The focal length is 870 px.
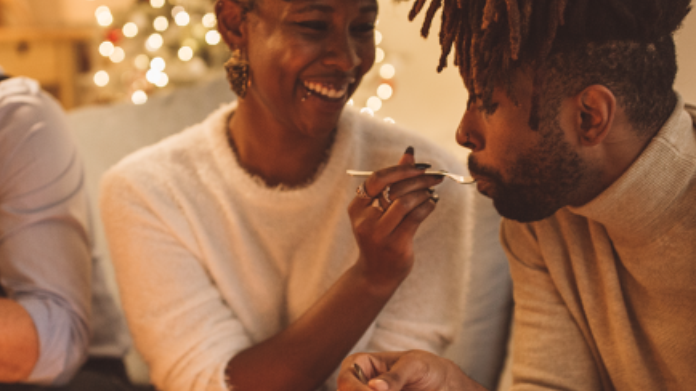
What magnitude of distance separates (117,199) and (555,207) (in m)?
0.78

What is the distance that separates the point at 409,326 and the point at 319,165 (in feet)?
1.10

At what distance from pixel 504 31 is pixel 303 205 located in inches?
21.7

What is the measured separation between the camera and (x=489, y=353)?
5.81 feet

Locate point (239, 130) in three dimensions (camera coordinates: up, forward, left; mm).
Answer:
(122, 1624, 204)

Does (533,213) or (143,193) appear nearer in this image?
(533,213)

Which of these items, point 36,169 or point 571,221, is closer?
point 571,221

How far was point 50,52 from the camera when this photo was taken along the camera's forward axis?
478 cm

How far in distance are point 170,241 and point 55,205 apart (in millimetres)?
274

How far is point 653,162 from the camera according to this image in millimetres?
1213

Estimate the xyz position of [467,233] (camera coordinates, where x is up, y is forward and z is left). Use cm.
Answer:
(-7, 161, -22)

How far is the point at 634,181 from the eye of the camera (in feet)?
3.98

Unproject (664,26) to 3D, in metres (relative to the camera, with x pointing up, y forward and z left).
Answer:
(0.22, 1.20, -0.42)

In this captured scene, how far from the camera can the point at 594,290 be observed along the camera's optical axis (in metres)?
1.38

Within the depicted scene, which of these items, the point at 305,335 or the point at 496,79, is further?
the point at 305,335

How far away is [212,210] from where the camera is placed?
5.25 feet

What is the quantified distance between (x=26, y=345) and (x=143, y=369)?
465 mm

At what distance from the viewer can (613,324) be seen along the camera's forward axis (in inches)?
52.9

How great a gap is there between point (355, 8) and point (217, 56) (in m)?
2.36

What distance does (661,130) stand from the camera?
123 centimetres

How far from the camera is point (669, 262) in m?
1.26
